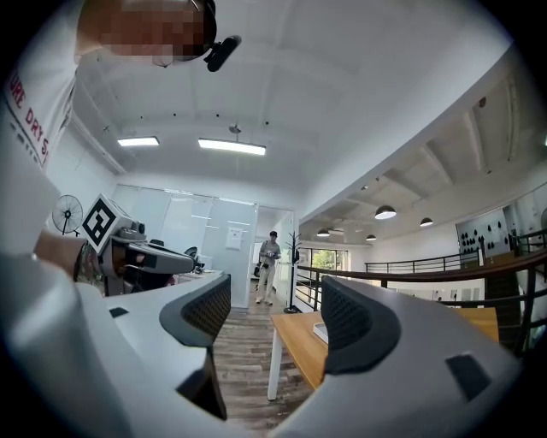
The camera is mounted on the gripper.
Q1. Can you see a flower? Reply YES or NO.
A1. NO.

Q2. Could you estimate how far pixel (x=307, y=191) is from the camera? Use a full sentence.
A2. The depth of pixel (x=307, y=191) is 3.11 m.

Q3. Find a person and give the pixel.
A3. (x=267, y=267)

